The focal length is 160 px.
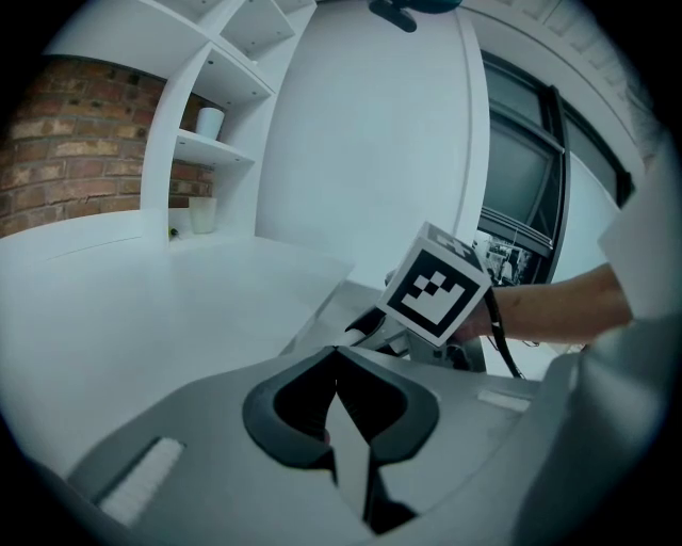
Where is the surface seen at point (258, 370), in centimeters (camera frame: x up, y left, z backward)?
(-4.9, 3.9, -6.6)

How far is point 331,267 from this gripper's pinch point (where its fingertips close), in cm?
24.4

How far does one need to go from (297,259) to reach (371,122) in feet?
2.460

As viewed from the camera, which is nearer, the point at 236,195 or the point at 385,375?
the point at 385,375

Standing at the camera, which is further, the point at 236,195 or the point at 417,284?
the point at 236,195

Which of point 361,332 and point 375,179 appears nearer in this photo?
point 361,332

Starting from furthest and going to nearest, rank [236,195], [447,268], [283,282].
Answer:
[236,195]
[283,282]
[447,268]

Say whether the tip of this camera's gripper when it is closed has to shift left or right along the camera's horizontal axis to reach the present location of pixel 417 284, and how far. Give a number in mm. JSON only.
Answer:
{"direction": "right", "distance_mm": 45}

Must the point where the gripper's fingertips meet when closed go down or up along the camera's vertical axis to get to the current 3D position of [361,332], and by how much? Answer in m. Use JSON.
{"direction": "down", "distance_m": 0.046}

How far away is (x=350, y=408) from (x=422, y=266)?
0.104 m

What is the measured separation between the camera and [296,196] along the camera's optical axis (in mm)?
762

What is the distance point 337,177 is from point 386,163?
0.234 metres

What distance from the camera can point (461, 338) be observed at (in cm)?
12.8

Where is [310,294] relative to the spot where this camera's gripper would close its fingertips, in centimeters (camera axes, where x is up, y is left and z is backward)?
(2.1, 4.5, -9.6)

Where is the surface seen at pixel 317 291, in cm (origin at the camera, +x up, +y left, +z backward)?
(-3.0, 3.0, -21.7)

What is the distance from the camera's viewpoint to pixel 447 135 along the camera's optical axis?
52.4 centimetres

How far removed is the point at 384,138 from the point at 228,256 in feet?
2.563

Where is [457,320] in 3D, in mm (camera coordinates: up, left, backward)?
(-35, -83, -94)

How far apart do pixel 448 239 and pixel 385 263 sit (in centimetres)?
65.4

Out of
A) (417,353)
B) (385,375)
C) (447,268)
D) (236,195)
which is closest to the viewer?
(385,375)

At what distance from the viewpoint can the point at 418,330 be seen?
0.108 meters

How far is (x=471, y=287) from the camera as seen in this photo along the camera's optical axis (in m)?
0.087

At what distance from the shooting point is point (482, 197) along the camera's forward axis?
0.545 meters

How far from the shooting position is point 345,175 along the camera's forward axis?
2.240ft

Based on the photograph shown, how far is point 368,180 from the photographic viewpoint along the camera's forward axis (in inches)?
26.29

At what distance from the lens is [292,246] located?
46.7cm

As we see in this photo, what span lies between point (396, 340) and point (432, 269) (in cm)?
8.3
